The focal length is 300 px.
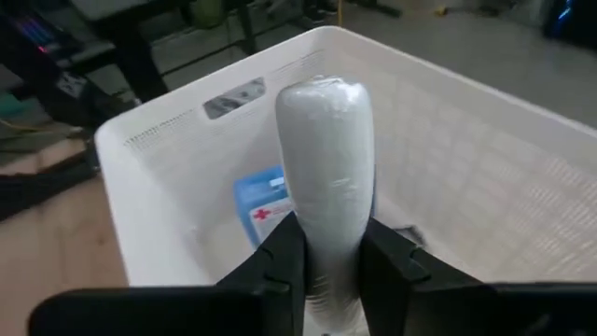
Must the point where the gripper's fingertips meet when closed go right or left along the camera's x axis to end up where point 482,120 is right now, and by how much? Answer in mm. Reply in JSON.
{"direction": "right", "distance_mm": 149}

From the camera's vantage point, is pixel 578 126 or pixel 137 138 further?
pixel 137 138

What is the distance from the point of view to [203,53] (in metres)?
2.836

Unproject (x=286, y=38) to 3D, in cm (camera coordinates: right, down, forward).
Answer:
(-16.1, -119.2, 278.1)

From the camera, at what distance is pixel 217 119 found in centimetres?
36.7

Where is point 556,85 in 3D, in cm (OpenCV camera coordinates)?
(154.5, -50.7, 183.7)

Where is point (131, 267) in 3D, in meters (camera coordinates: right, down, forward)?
(-0.108, 0.062, 0.187)

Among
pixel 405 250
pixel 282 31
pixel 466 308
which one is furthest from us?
pixel 282 31

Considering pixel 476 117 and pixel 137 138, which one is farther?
pixel 137 138

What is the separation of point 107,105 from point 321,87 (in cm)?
60.1

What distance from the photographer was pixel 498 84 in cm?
192.3

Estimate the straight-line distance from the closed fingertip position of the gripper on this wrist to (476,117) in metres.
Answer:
0.228

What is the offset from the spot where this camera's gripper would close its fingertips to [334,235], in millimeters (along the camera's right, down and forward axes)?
(-2, 1, -24)

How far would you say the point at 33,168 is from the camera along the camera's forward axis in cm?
62.9

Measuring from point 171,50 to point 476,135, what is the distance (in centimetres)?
330.2

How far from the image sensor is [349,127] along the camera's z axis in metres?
0.077

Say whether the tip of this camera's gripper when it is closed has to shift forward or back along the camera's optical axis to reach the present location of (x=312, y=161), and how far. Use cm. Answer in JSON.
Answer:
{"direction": "back", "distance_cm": 3.1}

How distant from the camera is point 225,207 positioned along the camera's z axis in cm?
44.7

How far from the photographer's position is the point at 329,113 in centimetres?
7.5

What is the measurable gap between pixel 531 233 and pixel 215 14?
11.952 feet

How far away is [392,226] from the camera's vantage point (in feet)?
1.374

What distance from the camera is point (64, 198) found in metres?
0.560

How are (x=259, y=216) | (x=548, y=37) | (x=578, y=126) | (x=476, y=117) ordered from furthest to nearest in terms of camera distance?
(x=548, y=37) > (x=259, y=216) > (x=476, y=117) > (x=578, y=126)

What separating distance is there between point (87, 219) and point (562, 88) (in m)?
2.394

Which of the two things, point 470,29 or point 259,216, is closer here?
point 259,216

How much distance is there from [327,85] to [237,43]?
298.9cm

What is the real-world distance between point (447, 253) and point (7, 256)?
67.0cm
